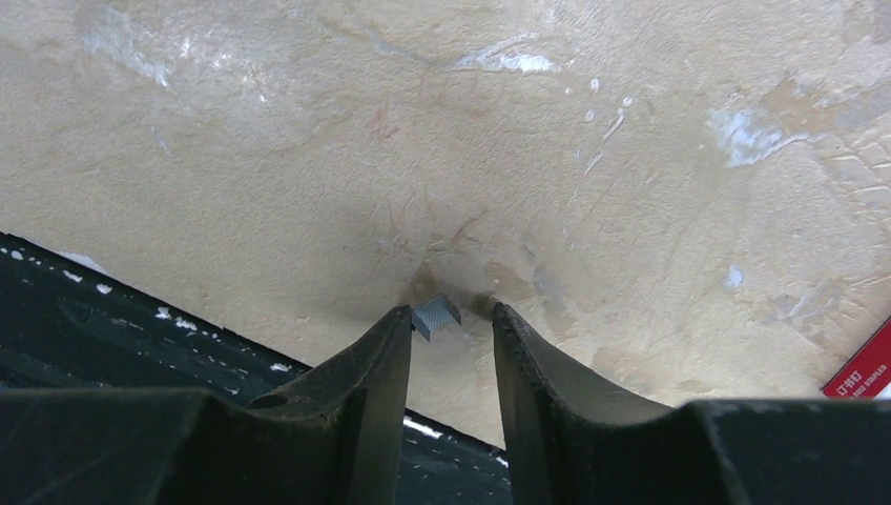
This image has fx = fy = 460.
The lateral offset of the red-and-white box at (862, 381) from the gripper fingertips is 14.9 centimetres to the right.
